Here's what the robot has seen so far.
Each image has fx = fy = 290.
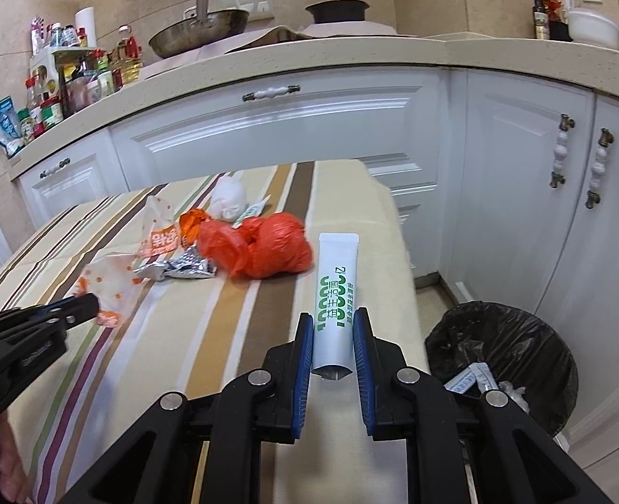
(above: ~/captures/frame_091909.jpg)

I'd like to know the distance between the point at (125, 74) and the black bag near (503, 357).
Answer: roughly 1248 mm
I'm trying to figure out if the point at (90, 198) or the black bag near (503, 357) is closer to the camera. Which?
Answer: the black bag near (503, 357)
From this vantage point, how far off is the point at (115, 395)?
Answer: roughly 149 mm
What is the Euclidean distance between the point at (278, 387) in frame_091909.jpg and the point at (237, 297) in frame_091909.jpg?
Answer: roughly 146 mm
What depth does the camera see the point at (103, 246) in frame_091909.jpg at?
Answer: roughly 339 mm
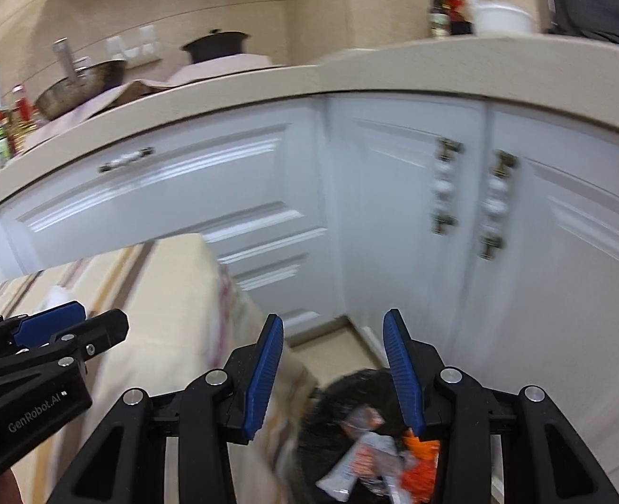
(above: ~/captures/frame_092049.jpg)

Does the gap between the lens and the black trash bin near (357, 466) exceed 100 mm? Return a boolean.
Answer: true
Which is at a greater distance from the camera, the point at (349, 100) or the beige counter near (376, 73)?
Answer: the point at (349, 100)
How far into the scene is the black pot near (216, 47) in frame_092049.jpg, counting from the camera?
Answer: roughly 618 mm
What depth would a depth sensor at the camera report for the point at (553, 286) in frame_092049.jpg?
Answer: roughly 214 mm
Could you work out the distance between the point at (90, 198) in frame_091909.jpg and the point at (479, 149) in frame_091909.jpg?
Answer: roughly 948 mm
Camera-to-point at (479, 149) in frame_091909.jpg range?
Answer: roughly 534 mm
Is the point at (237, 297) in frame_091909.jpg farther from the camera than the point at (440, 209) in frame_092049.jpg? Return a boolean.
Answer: false
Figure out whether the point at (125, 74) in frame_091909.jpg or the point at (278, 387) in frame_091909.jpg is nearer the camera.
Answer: the point at (278, 387) in frame_091909.jpg
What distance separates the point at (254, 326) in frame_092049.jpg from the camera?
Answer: roughly 404 mm
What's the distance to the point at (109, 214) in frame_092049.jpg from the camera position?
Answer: roughly 499 mm
